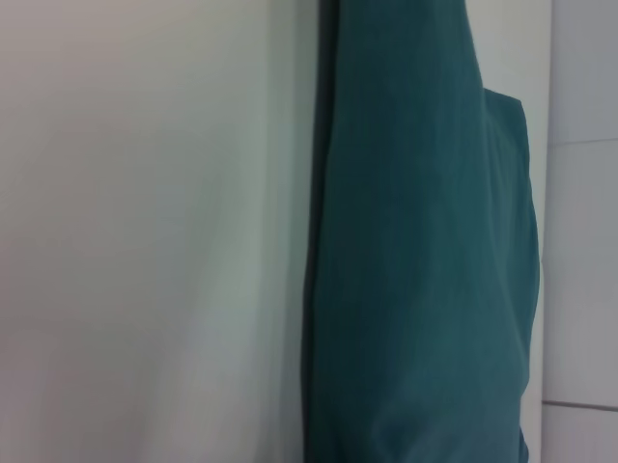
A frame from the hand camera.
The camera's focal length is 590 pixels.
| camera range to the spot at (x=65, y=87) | 4.5 inches |
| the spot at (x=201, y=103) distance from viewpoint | 5.9 inches |
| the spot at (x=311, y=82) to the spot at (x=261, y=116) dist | 1.4 inches |
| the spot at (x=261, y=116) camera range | 6.9 inches |
